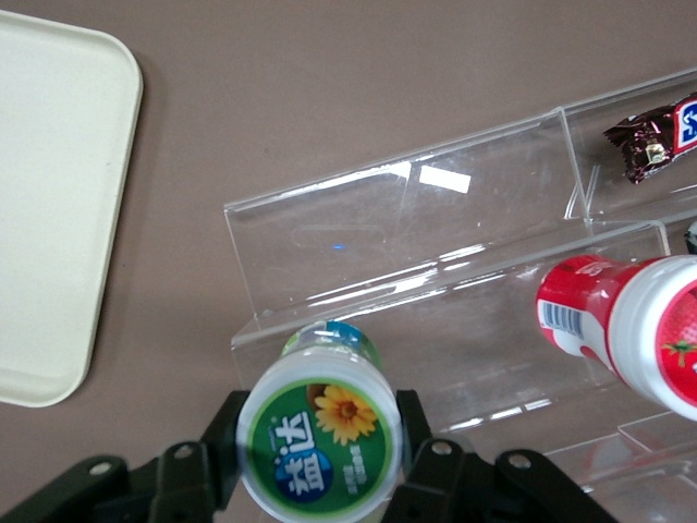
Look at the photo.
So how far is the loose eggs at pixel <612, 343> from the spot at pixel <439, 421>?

Loose eggs not visible

Give the depth of the spot at pixel <598, 388> relative to the camera.

0.302 metres

Camera-wise, the spot at pixel <28, 251> or the spot at pixel <663, 378>, which is closer?

The spot at pixel <663, 378>

